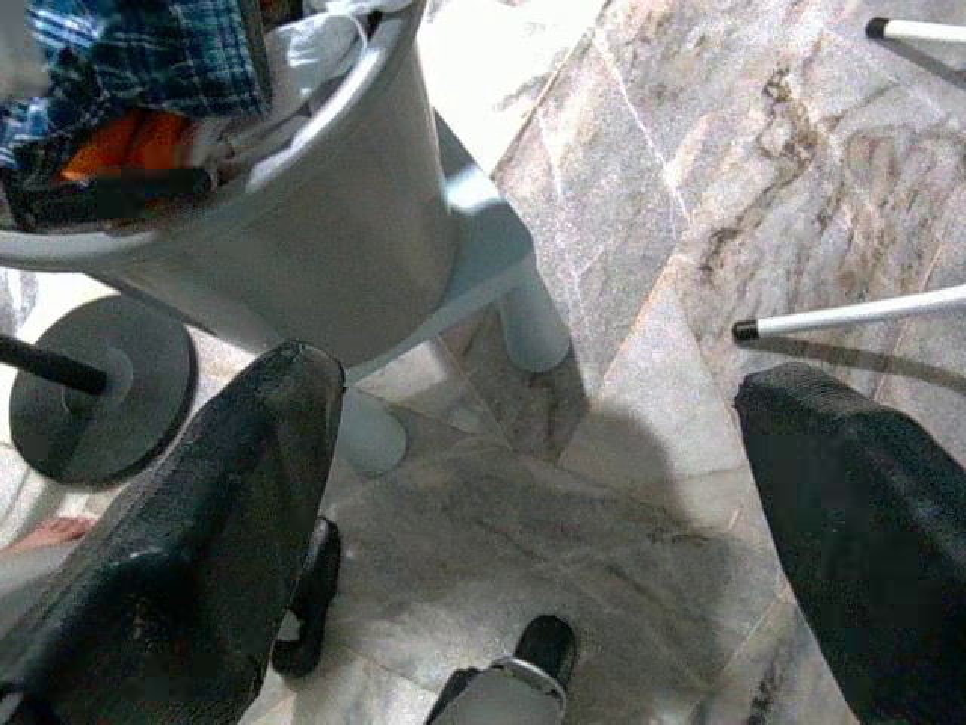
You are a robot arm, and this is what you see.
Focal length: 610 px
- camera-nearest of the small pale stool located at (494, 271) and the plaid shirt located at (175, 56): plaid shirt
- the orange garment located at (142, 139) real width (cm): 2.4
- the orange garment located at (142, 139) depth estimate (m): 0.287
